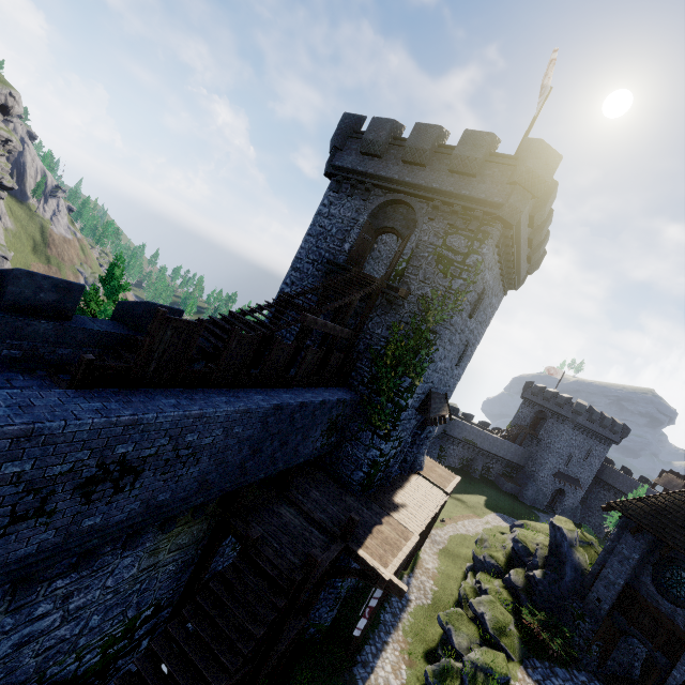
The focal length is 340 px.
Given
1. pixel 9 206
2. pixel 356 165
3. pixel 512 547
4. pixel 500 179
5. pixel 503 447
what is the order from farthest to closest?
1. pixel 9 206
2. pixel 503 447
3. pixel 512 547
4. pixel 356 165
5. pixel 500 179

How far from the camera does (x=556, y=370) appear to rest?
184 feet

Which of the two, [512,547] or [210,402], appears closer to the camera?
[210,402]

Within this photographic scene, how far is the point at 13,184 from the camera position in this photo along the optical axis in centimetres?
7212

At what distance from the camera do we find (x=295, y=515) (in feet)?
40.4

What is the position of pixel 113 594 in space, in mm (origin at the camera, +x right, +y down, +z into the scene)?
(-5619, 6198, 8422)

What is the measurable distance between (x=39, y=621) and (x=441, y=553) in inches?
1015

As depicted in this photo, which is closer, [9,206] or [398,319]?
[398,319]

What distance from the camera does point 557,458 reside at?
5162cm

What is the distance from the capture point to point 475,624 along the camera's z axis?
17594mm

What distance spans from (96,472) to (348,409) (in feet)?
35.7

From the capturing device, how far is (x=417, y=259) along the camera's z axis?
53.8 feet

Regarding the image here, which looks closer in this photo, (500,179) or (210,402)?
(210,402)

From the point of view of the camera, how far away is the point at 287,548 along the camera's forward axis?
1055 centimetres

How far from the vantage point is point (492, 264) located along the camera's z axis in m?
16.9

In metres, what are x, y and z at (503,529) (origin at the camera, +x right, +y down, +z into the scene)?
(17.03, 19.75, 36.22)

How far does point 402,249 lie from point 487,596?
19.1 metres

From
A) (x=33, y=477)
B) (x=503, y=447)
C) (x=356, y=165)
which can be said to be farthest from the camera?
(x=503, y=447)

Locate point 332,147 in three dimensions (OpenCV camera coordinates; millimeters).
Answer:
(-567, -10898, 19109)

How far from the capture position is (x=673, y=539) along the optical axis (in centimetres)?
1603

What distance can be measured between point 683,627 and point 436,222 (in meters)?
21.0

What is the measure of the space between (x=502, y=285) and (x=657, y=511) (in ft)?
45.9

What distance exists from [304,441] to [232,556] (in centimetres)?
549
